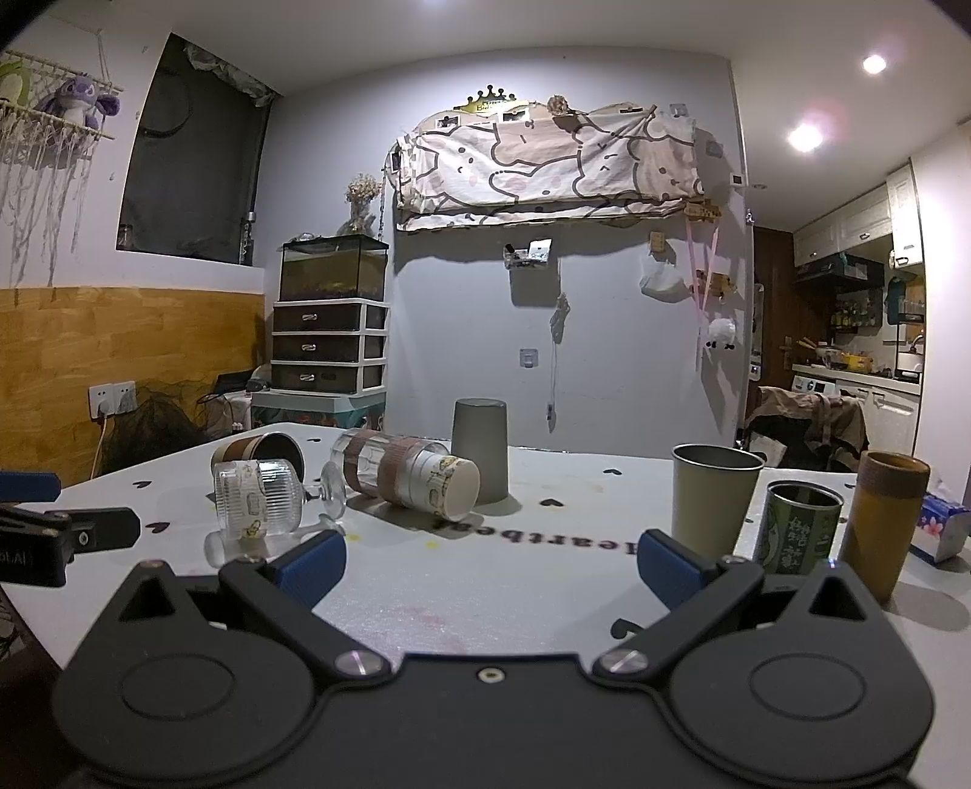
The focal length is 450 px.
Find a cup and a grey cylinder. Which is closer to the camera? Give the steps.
Cup: pixel (716, 480), depth ≈ 32.6 cm
Grey cylinder: pixel (480, 439), depth ≈ 52.2 cm
Depths: 32.6 < 52.2
Closer: cup
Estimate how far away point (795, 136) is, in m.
1.399
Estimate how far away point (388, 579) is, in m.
0.345
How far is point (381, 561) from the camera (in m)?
0.372
